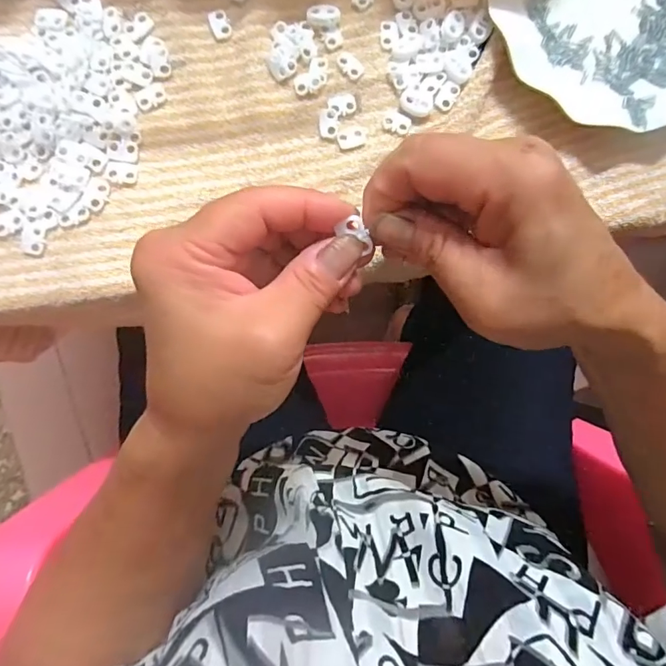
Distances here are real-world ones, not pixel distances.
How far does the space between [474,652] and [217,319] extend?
6.34 inches

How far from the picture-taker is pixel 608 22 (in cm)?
29.6

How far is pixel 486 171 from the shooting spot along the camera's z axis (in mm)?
143

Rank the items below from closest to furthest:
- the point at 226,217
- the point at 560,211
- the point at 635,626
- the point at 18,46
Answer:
the point at 560,211 < the point at 226,217 < the point at 635,626 < the point at 18,46

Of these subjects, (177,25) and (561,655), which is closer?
(561,655)

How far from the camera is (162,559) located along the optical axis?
0.793 ft

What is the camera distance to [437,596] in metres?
0.210

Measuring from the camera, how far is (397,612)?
0.209 meters

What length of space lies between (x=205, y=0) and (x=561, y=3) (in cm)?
24.7

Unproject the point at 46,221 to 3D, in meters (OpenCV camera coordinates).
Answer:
(-0.175, -0.071, 0.300)

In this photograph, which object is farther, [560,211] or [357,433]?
[357,433]

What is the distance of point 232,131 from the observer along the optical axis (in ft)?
0.986

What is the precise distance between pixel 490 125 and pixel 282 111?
0.472ft

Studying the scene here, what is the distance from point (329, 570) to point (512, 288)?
0.149 metres

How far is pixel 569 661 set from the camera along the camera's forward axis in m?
0.174

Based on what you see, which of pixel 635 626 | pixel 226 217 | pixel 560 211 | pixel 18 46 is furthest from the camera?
pixel 18 46

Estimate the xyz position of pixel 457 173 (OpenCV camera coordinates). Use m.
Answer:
(0.042, -0.054, 0.148)

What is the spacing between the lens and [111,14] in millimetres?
294

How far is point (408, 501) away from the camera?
9.67 inches

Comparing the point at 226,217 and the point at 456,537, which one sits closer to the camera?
the point at 226,217

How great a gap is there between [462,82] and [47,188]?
276 mm

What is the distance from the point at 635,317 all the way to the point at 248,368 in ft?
0.457

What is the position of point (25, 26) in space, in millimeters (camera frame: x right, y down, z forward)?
(-192, -194, 294)
